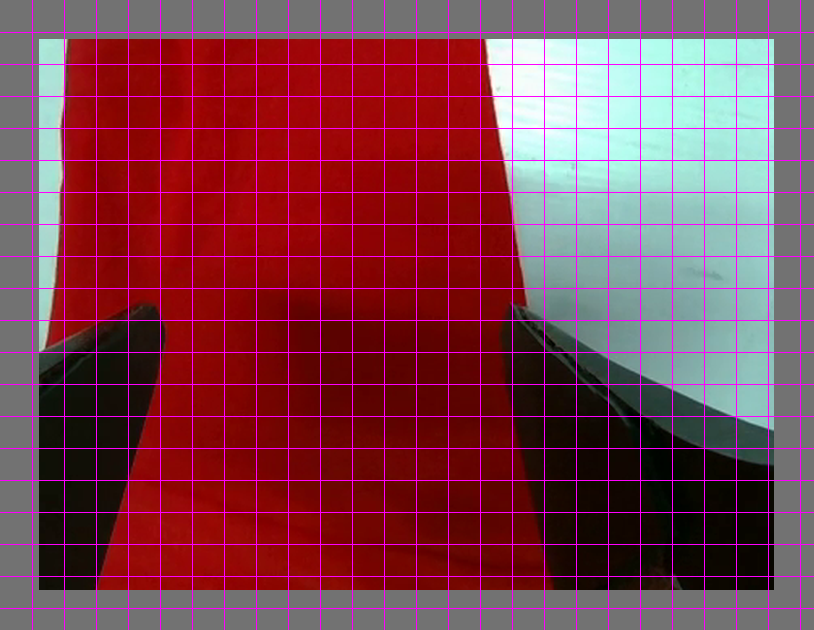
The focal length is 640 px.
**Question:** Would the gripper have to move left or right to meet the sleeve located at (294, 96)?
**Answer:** left

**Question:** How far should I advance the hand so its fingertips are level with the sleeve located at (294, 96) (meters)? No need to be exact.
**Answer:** ~0.08 m

